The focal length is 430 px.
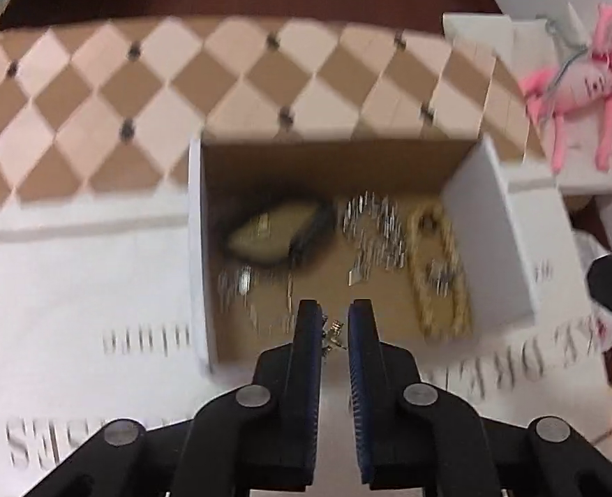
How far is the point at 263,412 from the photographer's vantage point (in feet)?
0.256

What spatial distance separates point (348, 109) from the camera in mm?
328

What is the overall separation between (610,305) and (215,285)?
21.4 cm

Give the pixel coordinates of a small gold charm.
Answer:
(332,335)

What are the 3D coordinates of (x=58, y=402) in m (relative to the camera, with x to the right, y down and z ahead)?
(-0.152, 0.099, 0.221)

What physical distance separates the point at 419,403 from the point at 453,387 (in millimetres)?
209

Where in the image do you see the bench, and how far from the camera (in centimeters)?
(49,285), 24.5 centimeters

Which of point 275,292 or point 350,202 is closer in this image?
point 275,292

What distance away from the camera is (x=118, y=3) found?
918mm

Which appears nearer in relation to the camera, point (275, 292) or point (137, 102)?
point (275, 292)

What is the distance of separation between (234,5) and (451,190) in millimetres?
945

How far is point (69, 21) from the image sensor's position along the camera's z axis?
0.875 metres

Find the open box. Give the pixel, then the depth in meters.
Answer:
(496, 243), 0.246 meters

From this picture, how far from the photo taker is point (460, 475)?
5.8 cm

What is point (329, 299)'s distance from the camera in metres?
0.272

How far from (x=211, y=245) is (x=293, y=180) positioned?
0.066m

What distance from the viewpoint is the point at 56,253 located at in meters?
0.252

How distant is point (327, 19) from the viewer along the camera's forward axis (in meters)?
1.007

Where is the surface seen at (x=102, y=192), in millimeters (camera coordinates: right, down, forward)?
(-142, -36, 272)

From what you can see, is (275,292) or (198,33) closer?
(275,292)
